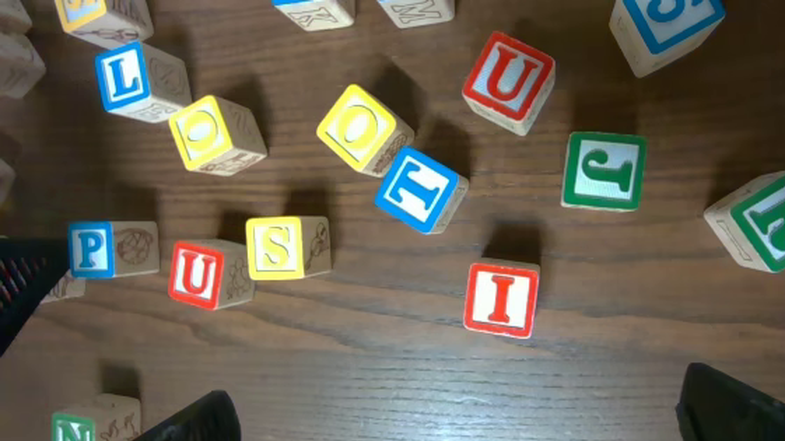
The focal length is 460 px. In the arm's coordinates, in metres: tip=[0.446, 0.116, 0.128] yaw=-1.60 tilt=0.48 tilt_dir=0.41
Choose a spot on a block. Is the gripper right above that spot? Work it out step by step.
Block: pixel (775, 223)
Going straight down, the gripper lands at: (496, 331)
Offset right in the picture ≈ 0.107 m
Offset up in the picture ≈ 0.046 m
Picture right, in the arm's axes = (cos(yaw), sin(yaw)) = (cos(-1.60), sin(-1.60)) = (-0.029, -1.000)
Picture up, in the arm's axes = (-sin(yaw), cos(yaw)) = (1.000, -0.029)
Move = offset right × picture right + offset up × picture up = 0.107 × (-0.029, -1.000) + 0.046 × (1.000, -0.029) = (0.043, -0.108) m
New position = tip + move = (0.446, 0.116) + (0.043, -0.108) = (0.489, 0.008) m
Distance to move = √(0.043² + (-0.108)²) = 0.116 m
Lined up (within 0.02 m)? 0.116 ≥ 0.02, so no
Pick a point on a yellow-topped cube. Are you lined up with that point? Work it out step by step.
Yellow-topped cube: pixel (361, 130)
Going straight down, the gripper lands at: (496, 331)
Offset right in the picture ≈ -0.061 m
Offset up in the picture ≈ 0.088 m
Picture right, in the arm's axes = (cos(yaw), sin(yaw)) = (cos(-1.60), sin(-1.60)) = (-0.029, -1.000)
Picture up, in the arm's axes = (-sin(yaw), cos(yaw)) = (1.000, -0.029)
Move = offset right × picture right + offset up × picture up = -0.061 × (-0.029, -1.000) + 0.088 × (1.000, -0.029) = (0.090, 0.058) m
New position = tip + move = (0.446, 0.116) + (0.090, 0.058) = (0.536, 0.174) m
Distance to move = √(0.090² + 0.058²) = 0.107 m
Lined up (within 0.02 m)? 0.107 ≥ 0.02, so no
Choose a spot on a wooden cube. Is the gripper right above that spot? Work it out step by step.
Wooden cube: pixel (216, 132)
Going straight down, the gripper lands at: (496, 331)
Offset right in the picture ≈ -0.137 m
Offset up in the picture ≈ 0.091 m
Picture right, in the arm's axes = (cos(yaw), sin(yaw)) = (cos(-1.60), sin(-1.60)) = (-0.029, -1.000)
Picture up, in the arm's axes = (-sin(yaw), cos(yaw)) = (1.000, -0.029)
Move = offset right × picture right + offset up × picture up = -0.137 × (-0.029, -1.000) + 0.091 × (1.000, -0.029) = (0.095, 0.134) m
New position = tip + move = (0.446, 0.116) + (0.095, 0.134) = (0.541, 0.250) m
Distance to move = √(0.095² + 0.134²) = 0.164 m
Lined up (within 0.02 m)? 0.164 ≥ 0.02, so no
